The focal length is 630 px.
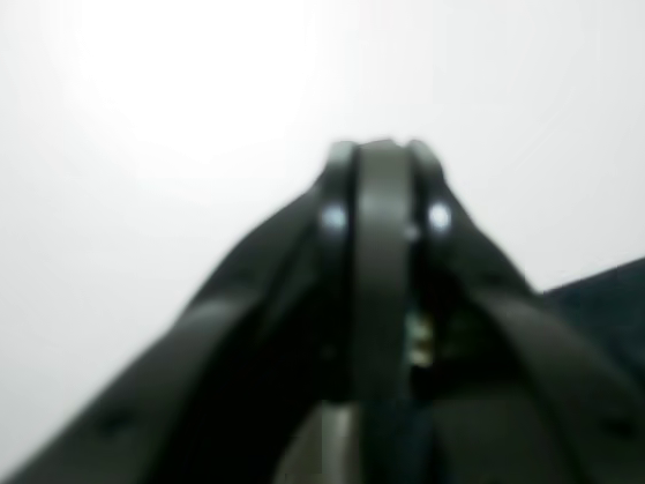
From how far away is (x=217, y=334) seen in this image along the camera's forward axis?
0.256 ft

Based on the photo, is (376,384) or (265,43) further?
(265,43)

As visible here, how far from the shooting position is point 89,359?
156 mm

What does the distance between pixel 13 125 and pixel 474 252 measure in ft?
0.392

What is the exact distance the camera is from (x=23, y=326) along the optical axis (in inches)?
6.07

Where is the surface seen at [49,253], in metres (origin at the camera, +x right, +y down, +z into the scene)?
(-0.065, 0.003, 0.156)

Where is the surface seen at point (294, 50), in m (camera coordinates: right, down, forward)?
(-0.007, -0.052, 0.170)

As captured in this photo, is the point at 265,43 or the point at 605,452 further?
the point at 265,43

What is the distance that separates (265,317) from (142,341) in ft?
0.275

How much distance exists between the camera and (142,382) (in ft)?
0.232

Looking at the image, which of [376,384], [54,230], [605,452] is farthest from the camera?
[54,230]

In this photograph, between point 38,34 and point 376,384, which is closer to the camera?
point 376,384

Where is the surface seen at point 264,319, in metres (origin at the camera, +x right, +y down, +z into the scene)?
(-0.007, 0.010, 0.084)

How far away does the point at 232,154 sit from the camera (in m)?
0.166

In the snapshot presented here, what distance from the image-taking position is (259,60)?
168 mm

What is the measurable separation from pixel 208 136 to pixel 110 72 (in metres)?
0.029

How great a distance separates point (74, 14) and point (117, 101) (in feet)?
0.078

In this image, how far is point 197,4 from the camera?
0.166m

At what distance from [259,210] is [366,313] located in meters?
0.074

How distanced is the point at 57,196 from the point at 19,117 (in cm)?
2.1

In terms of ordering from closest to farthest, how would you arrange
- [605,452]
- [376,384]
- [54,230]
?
[605,452]
[376,384]
[54,230]

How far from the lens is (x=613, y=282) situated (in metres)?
0.183

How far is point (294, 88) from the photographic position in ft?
0.557
